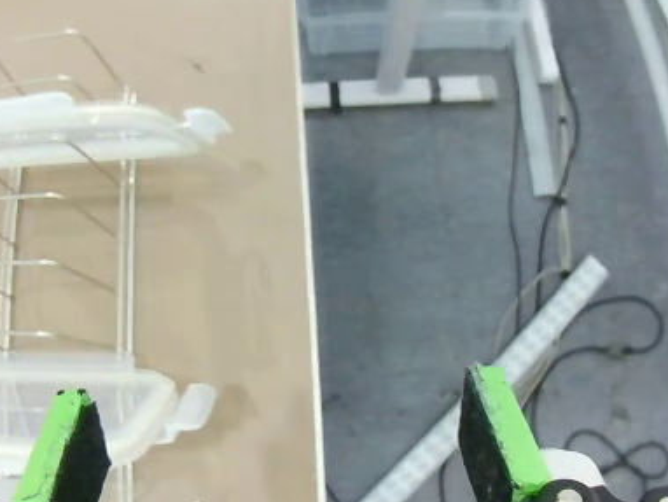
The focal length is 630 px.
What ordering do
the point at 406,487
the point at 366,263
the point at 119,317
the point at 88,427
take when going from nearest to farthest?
the point at 88,427 → the point at 119,317 → the point at 406,487 → the point at 366,263

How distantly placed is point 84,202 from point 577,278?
4.007 ft

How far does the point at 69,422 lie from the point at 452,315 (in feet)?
4.285

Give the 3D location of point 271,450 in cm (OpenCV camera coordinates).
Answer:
(-4.0, 13.0, 39.9)

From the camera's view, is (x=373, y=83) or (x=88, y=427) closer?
(x=88, y=427)

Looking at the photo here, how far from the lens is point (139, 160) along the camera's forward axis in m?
0.459

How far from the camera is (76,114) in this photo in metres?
0.306

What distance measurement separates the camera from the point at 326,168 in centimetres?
146.0

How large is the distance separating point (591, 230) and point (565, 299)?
197 mm

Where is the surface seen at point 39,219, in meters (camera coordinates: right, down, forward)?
(-0.220, -0.024, 0.440)

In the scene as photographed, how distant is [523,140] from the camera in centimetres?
152.4

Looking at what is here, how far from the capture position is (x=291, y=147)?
1.545 ft

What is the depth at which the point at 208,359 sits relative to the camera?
1.367ft

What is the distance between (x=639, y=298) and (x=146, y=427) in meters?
1.382

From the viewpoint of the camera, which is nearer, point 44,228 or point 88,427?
point 88,427

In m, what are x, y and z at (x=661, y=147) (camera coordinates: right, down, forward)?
(0.867, -0.271, 1.514)

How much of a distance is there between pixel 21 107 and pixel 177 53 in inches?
8.46

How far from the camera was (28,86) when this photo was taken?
0.475m

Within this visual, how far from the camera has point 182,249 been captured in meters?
0.440

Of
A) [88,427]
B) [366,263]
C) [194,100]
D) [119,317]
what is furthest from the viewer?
[366,263]

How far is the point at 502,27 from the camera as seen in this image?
157.0cm

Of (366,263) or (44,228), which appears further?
(366,263)

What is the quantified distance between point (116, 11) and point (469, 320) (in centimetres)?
106.4
